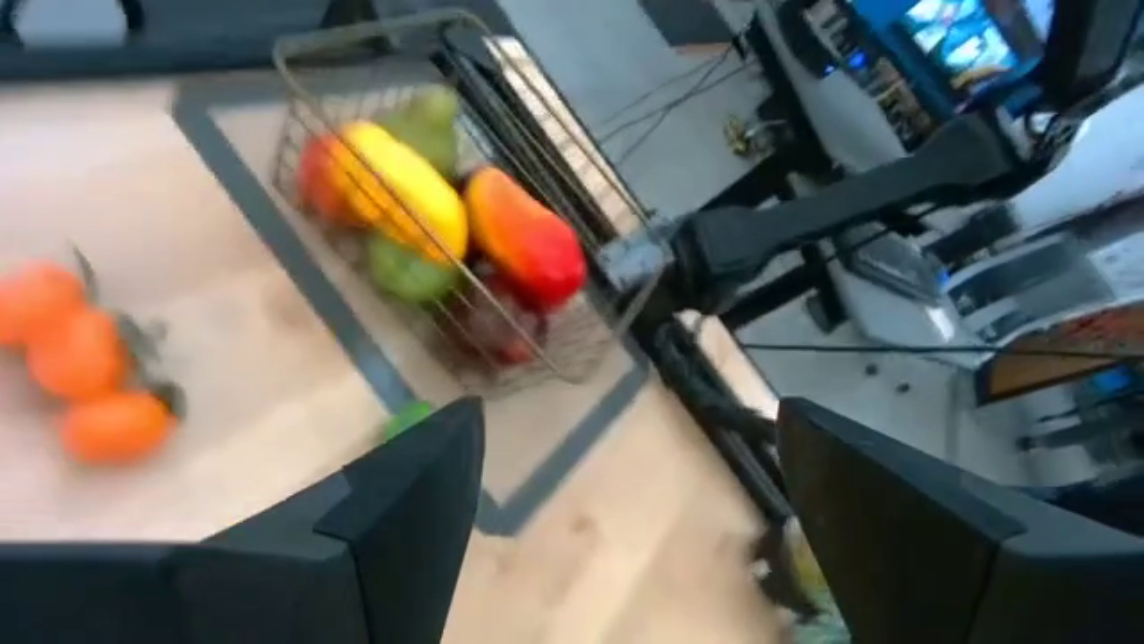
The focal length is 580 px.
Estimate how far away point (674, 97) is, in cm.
317.6
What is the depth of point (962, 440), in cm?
374.7
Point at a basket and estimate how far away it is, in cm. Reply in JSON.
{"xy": [354, 70], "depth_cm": 54.7}
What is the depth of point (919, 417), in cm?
346.1
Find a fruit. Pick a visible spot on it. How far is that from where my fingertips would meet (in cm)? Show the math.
Where the fingertips would meet: at (630, 428), depth ≈ 11.0 cm
Fruit: at (526, 240), depth ≈ 43.9 cm
Ahead = object depth − fingertip depth = 43.9 − 11.0 = 32.9 cm
Right of the fingertips ≈ -4.8 cm
Down from the fingertips ≈ -8.5 cm
Straight-line distance = √(ahead² + right² + down²) = √(32.9² + (-4.8)² + (-8.5)²) = 34.3 cm
